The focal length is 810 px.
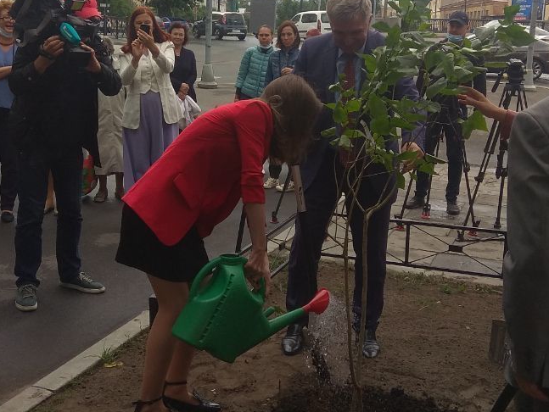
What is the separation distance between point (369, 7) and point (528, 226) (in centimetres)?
242

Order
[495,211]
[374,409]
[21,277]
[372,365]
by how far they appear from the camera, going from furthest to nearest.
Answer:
[495,211] → [21,277] → [372,365] → [374,409]

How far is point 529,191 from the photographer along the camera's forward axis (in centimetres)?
215

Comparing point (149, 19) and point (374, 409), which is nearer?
point (374, 409)

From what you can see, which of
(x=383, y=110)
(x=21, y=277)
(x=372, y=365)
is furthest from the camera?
(x=21, y=277)

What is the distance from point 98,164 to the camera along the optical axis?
5.93 m

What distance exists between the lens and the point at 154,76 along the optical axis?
298 inches

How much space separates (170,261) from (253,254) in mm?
376

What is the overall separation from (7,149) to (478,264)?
4.31m

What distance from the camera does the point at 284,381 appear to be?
4285 millimetres

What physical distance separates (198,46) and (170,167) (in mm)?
35522

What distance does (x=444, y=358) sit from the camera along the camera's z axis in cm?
472

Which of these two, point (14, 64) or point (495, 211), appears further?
point (495, 211)

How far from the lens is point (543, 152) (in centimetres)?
214

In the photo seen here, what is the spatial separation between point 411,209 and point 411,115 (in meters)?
5.31

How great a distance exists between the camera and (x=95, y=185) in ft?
28.6

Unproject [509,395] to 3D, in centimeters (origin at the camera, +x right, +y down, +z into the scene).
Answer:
(75, 61, 263)

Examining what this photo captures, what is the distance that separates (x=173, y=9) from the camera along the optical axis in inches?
1714

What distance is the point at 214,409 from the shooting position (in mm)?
3895

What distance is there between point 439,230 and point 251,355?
366 centimetres

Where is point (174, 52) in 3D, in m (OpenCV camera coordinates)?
(-1.02, -1.57, 8.16)

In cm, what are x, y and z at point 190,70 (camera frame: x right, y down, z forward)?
(-91, -147, 870)
